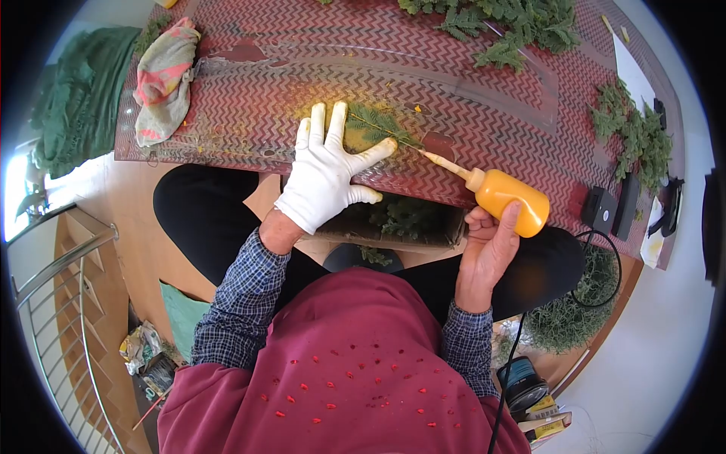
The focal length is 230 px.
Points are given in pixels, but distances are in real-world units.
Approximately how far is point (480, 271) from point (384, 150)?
19.6 cm

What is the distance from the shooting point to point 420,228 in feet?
1.814

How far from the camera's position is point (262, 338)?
0.969ft

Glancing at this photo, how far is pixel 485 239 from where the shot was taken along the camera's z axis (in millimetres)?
290

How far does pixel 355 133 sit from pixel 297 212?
0.445 feet

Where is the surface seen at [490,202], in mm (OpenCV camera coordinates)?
(154, -31, 256)

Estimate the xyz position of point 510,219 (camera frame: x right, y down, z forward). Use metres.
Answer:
(0.172, -0.010, 0.239)

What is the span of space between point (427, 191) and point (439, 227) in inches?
11.78

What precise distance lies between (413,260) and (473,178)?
538 millimetres

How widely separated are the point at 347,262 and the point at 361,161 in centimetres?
54.3

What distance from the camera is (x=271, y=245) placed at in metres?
0.257

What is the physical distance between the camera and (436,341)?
0.364m

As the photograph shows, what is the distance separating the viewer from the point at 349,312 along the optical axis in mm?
313

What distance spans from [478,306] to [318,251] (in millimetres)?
612

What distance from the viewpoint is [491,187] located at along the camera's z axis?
24.9 cm

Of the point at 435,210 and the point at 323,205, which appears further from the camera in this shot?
the point at 435,210

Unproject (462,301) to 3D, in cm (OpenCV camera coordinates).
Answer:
(13.6, 10.4, 29.5)

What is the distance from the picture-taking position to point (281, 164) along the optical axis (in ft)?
1.042

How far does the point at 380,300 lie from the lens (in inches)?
13.22
